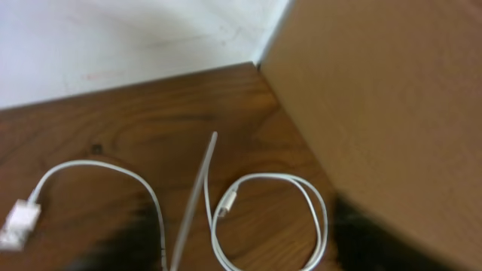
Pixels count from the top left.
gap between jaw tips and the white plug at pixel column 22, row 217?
~169 mm

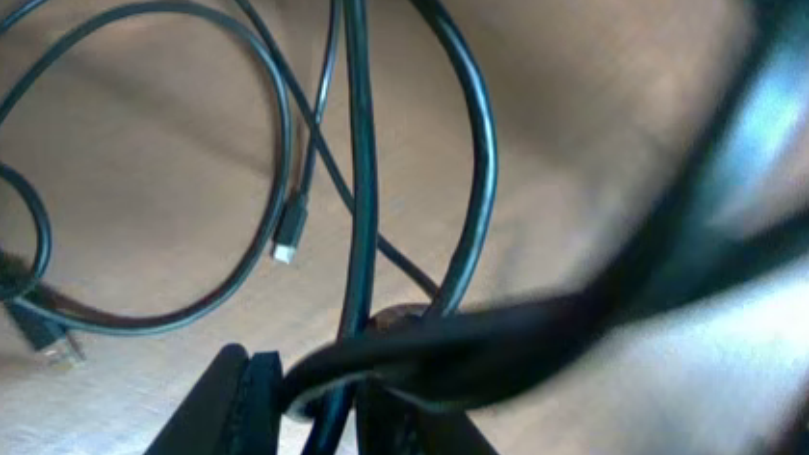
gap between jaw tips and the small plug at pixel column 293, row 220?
~194 mm

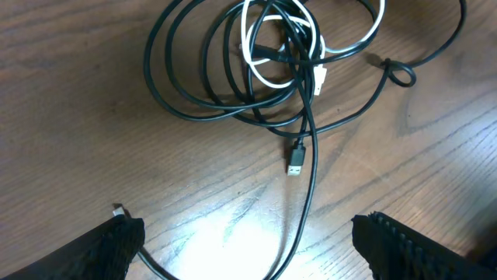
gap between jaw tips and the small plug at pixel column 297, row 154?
~148 mm

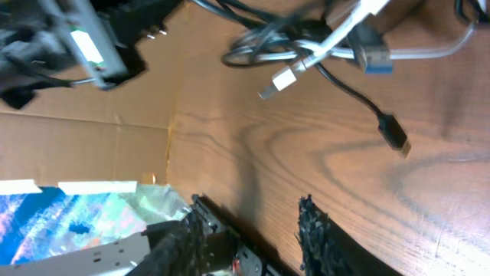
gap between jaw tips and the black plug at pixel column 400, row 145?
~201 mm

